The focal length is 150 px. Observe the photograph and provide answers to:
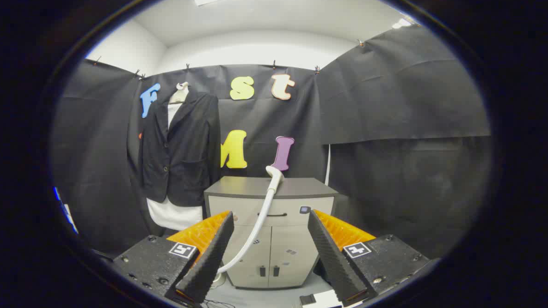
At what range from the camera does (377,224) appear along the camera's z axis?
60.2cm

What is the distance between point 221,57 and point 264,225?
162.0 centimetres

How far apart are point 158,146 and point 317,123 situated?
1105 millimetres

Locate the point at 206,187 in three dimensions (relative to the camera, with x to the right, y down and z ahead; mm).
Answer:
(-307, 176, 613)

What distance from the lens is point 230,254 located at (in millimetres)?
527

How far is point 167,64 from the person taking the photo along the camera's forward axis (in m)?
1.098

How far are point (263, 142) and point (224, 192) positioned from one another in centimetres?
65.3

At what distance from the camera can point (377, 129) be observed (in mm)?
632

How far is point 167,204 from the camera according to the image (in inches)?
21.60

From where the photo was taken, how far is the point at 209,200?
0.523m

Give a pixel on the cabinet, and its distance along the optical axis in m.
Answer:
[294, 219], 0.562 m

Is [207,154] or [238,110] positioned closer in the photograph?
[207,154]

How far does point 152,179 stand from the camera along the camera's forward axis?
0.544 meters

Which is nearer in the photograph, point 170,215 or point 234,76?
point 170,215

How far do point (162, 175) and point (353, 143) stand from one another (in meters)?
1.118

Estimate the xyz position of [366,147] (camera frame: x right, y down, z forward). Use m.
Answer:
(0.546, -0.042, 0.763)

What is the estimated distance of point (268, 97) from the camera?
1137mm
